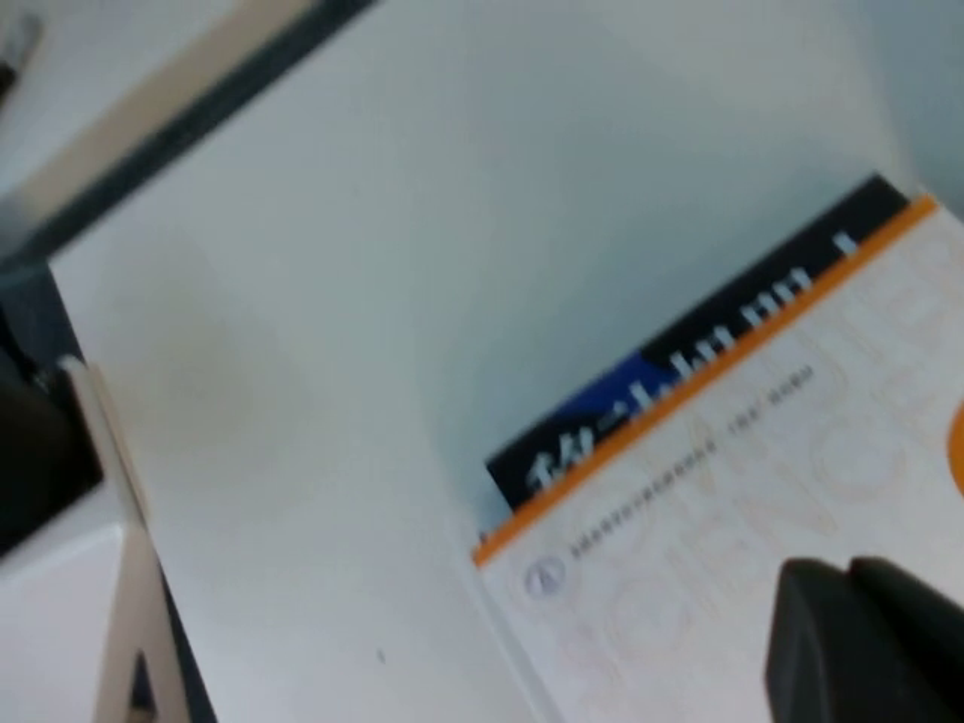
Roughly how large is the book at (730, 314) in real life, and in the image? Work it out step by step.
Physical size ≈ 17.2 cm
Opposite edges: (498, 487), (897, 191)
Apparent size = √((897 - 498)² + (487 - 191)²) = 497 px
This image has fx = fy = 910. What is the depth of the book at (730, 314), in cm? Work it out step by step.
Depth = focal length · physical size / apparent size = 910 · 17.2 / 497 = 31.5 cm
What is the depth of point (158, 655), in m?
0.42
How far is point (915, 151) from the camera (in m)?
0.39
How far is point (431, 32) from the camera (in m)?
0.53
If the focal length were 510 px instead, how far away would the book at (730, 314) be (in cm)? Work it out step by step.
Depth = focal length · physical size / apparent size = 510 · 17.2 / 497 = 17.6 cm
